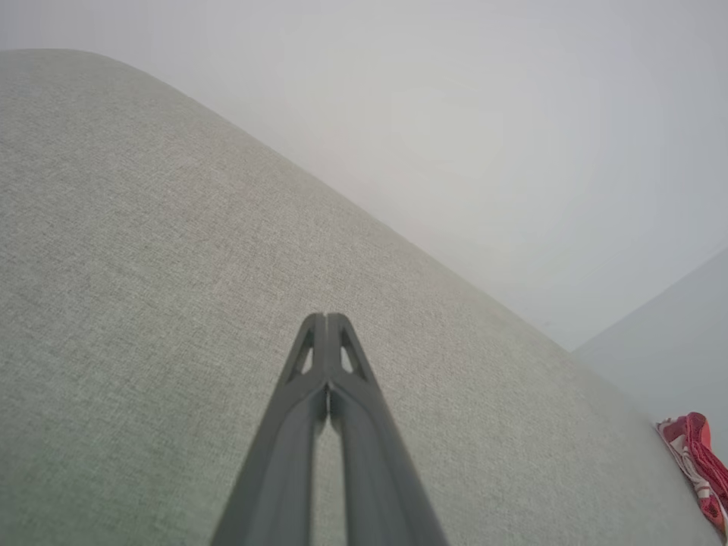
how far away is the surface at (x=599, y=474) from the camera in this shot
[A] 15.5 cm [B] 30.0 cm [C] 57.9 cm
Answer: [B] 30.0 cm
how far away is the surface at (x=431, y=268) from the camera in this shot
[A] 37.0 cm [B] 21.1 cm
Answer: [A] 37.0 cm
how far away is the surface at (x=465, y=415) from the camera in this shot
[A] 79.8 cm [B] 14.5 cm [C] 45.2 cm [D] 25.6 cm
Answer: [D] 25.6 cm
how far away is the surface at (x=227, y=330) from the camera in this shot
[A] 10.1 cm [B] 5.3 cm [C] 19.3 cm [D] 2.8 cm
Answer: [C] 19.3 cm
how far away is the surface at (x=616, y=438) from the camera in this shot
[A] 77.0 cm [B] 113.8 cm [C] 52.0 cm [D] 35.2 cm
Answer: [D] 35.2 cm
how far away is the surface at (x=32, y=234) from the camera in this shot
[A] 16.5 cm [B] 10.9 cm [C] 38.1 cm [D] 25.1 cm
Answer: [A] 16.5 cm
